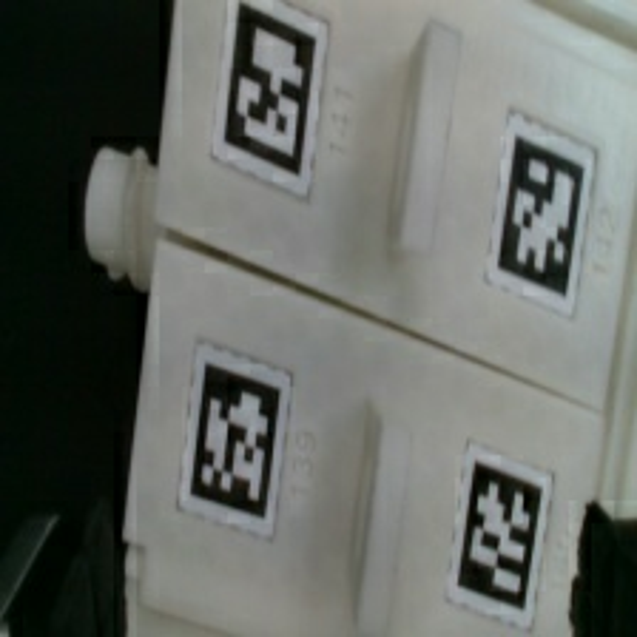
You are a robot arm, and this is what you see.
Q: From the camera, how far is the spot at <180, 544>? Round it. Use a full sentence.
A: The camera sees the spot at <180, 544> at a depth of 0.12 metres.
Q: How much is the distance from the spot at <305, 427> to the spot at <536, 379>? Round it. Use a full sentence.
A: From the spot at <305, 427> to the spot at <536, 379> it is 0.06 metres.
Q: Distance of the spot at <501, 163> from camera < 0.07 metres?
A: No
